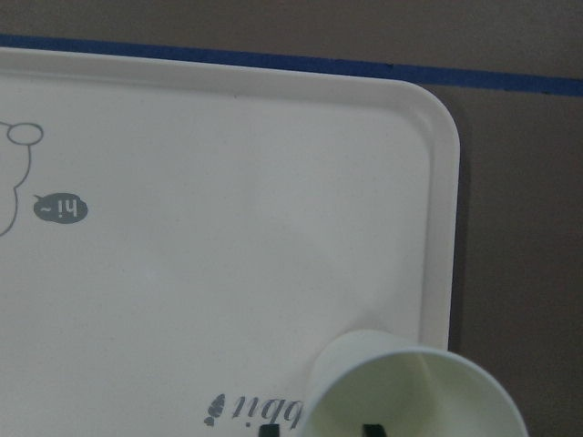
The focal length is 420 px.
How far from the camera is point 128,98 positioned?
22.6cm

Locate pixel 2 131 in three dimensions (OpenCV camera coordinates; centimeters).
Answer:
(-15.4, -4.7, 22.4)

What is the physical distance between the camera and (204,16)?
233 millimetres

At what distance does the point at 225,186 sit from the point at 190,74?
6.2 cm

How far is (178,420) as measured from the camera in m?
0.21

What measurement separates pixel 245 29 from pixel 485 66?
0.437 ft

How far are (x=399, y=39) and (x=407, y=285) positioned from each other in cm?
13.4

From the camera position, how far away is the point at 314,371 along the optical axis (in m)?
0.21

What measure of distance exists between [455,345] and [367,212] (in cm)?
8.3

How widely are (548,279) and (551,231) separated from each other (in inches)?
1.00

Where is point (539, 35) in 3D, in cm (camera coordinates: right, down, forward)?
(13.8, -10.3, 23.3)

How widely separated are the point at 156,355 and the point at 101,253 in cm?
6.0

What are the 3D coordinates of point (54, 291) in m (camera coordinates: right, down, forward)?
(-0.123, 0.037, 0.219)

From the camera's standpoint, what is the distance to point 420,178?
222 millimetres

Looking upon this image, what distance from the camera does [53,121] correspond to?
8.86 inches

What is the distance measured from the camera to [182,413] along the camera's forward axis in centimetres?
21.5

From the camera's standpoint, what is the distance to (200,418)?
0.21m

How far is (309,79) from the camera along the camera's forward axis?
222 millimetres
